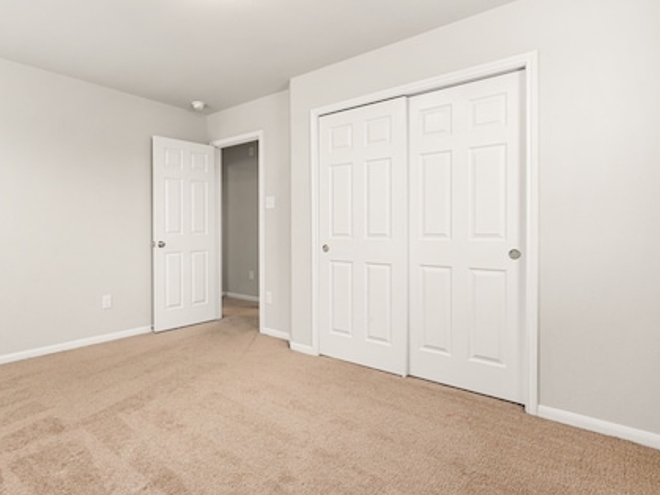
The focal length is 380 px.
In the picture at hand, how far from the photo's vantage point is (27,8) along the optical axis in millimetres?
2062

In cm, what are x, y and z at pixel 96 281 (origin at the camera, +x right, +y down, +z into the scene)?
(-229, 33, 344)

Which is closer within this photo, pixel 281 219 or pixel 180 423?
pixel 180 423

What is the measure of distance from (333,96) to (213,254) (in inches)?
90.3

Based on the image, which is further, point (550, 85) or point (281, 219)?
point (281, 219)

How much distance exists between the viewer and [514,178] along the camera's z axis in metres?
2.59

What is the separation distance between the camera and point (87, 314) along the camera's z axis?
3.36m

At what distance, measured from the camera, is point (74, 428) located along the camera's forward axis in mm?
1964

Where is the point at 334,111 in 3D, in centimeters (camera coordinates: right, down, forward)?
(1, -117, 325)

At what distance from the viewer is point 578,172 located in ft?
7.83

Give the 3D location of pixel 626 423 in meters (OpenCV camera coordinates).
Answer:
(1.51, 0.91, 2.32)

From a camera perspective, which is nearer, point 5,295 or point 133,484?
point 133,484

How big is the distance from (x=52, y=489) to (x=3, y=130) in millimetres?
2788

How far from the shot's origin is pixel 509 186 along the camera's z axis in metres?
2.60

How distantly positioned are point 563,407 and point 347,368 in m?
1.38

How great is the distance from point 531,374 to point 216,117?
153 inches

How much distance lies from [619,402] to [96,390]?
3.11m

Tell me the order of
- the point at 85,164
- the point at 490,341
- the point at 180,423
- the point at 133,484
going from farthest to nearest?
the point at 85,164, the point at 490,341, the point at 180,423, the point at 133,484

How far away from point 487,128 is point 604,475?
193 cm

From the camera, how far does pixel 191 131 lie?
169 inches

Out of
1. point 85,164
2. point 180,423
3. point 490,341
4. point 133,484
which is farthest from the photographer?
point 85,164

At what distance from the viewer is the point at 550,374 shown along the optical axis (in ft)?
8.20

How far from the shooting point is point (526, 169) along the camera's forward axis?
2502mm
